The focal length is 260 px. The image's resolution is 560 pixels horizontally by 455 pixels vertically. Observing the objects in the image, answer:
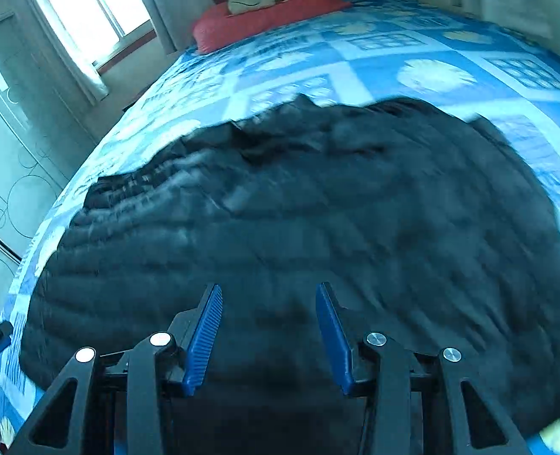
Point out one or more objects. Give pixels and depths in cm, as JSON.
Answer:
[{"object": "red pillow", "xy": [269, 15], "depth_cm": 97.2}, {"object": "blue patterned bedsheet", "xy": [417, 62], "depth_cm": 35.7}, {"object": "black quilted puffer jacket", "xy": [311, 227], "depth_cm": 17.3}]

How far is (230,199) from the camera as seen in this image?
20.3 cm

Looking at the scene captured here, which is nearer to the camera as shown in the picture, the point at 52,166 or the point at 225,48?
the point at 225,48

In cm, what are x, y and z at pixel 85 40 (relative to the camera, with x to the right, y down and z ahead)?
(-165.6, -161.5, 132.0)

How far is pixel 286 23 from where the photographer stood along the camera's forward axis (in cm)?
95.7

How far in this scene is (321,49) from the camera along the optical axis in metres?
0.517

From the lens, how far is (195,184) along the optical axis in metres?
0.219

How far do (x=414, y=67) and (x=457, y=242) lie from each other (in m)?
0.381

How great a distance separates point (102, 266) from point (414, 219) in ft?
0.842

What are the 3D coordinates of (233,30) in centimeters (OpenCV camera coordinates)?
(-22.0, -99.1, 102.1)

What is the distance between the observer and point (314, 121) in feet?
0.801

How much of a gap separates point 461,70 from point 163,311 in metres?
0.530

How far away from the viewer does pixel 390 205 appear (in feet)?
0.531

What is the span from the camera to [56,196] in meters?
1.621

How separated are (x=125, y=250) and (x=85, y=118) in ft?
8.608

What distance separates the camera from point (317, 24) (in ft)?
2.505

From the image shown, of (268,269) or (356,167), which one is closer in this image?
(268,269)

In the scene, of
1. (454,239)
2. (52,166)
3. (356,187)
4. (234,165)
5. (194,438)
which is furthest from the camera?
(52,166)
